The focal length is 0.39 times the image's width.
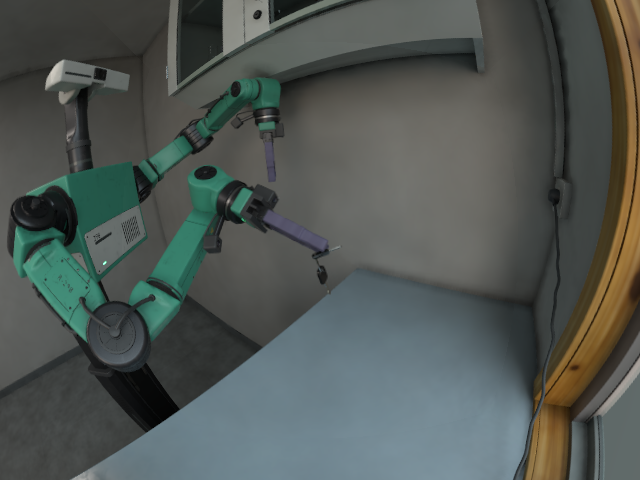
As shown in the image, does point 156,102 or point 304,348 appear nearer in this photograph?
point 304,348

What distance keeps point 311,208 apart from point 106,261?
2.302 feet

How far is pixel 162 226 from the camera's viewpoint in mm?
2109

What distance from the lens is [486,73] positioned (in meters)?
0.438

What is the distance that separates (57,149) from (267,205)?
2.246 meters

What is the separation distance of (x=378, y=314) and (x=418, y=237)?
26.3 cm

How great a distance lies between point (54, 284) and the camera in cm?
19.8

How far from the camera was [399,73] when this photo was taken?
57.3cm

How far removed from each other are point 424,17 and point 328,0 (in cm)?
16.1

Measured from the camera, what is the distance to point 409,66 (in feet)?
1.800

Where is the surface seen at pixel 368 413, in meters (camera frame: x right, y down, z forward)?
(0.087, 0.311, 0.373)

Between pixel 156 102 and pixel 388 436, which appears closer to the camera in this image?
pixel 388 436

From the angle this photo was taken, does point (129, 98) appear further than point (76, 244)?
Yes

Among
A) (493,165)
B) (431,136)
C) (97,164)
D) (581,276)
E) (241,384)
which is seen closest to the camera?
(581,276)

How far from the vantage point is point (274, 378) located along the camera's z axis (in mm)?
466

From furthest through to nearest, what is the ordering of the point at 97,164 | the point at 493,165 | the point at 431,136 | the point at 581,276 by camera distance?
the point at 97,164, the point at 431,136, the point at 493,165, the point at 581,276

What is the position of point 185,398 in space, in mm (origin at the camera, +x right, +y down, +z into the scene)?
(-867, 1021, 1240)

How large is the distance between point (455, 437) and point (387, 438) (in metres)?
0.120

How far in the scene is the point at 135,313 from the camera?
0.253m

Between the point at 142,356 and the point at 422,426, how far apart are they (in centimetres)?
44.5

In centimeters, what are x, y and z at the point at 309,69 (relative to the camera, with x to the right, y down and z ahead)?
(-3.3, -53.7, 67.0)

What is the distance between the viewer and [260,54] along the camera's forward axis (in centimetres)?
45.9

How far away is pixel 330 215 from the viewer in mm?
893
